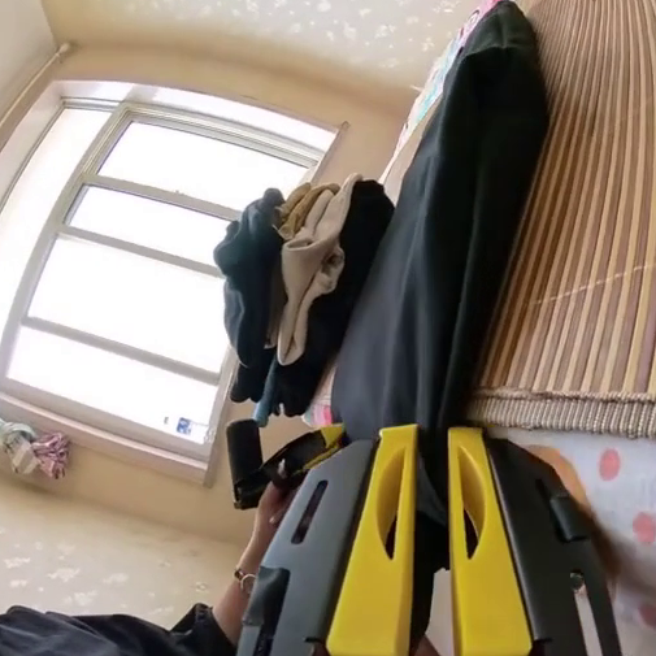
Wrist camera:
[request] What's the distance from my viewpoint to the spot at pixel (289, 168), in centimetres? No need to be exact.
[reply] 217 cm.
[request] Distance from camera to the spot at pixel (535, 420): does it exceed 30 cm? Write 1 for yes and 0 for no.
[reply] 0
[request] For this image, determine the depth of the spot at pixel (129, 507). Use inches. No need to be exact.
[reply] 61 in.
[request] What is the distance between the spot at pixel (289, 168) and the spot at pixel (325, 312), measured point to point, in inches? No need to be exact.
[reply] 70 in.
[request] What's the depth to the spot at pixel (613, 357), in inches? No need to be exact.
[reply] 4 in.
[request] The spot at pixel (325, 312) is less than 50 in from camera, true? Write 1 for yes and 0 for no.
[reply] 1
